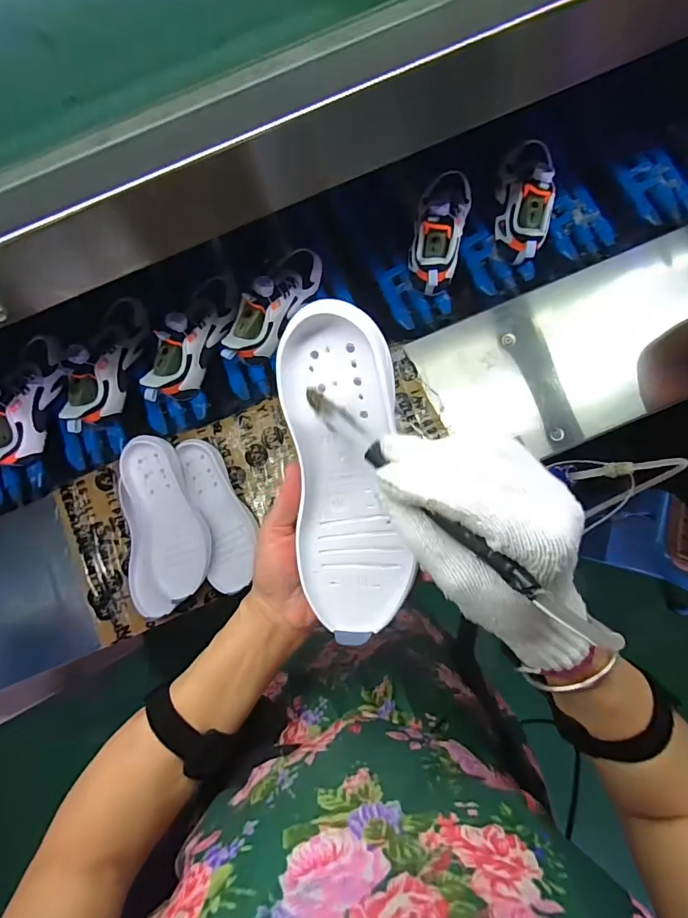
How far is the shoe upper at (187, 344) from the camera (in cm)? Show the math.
Edges: (219, 276), (162, 395)
Physical size ≈ 19.5 cm
Size in the image = √((219 − 162)² + (395 − 276)²) = 132 px
Focal length ≈ 450 px
Depth = focal length × physical size ÷ size in the image = 450 × 19.5 ÷ 132 = 66.5 cm
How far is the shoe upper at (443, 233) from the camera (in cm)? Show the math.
Edges: (455, 170), (424, 295)
Physical size ≈ 19.5 cm
Size in the image = √((455 − 424)² + (295 − 170)²) = 129 px
Depth = focal length × physical size ÷ size in the image = 450 × 19.5 ÷ 129 = 68.0 cm
